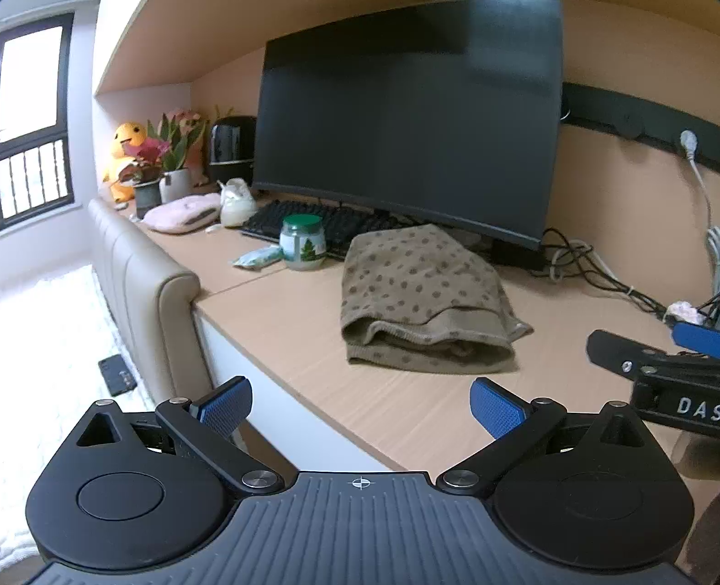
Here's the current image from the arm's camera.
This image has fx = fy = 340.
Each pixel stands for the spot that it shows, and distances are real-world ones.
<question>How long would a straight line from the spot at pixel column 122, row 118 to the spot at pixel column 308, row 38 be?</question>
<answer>about 1289 millimetres</answer>
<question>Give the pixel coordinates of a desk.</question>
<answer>column 286, row 315</answer>
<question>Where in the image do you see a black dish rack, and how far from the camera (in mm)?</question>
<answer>I don't see a black dish rack.</answer>
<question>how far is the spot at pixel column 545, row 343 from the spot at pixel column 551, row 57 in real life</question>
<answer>about 405 millimetres</answer>
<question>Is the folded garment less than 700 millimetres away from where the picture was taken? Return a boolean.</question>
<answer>true</answer>
